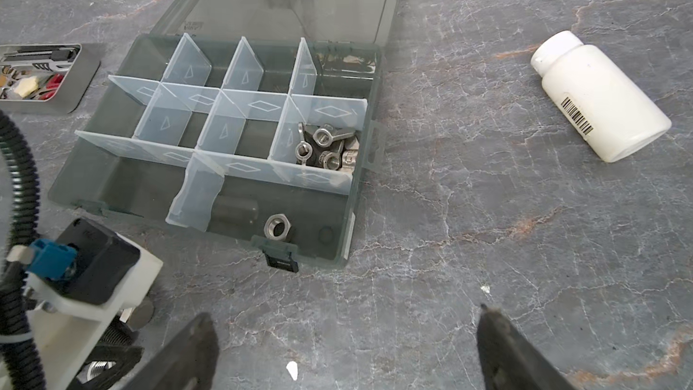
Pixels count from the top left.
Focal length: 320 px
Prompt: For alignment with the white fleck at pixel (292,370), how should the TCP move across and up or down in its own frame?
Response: The in-plane displacement from the gripper axis to the white fleck at pixel (292,370) amounts to 1.6 in to the left and 6.8 in down.

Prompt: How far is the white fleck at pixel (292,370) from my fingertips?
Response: It measures 7.8 in.

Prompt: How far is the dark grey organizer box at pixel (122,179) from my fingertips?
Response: It measures 14.2 in.

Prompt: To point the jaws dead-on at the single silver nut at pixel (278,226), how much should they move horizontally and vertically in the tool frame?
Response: Aligning the claw with the single silver nut at pixel (278,226) in the end effector's frame takes 2.4 in to the left and 4.2 in down.

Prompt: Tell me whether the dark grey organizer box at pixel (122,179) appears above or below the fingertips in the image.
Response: In the image, the dark grey organizer box at pixel (122,179) is above the fingertips.

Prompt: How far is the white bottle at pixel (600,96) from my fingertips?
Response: It measures 10.8 in.

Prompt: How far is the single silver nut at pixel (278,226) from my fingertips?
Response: It measures 8.5 in.

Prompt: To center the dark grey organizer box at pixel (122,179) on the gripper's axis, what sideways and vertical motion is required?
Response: It's 9.7 in to the left and 4.0 in down.

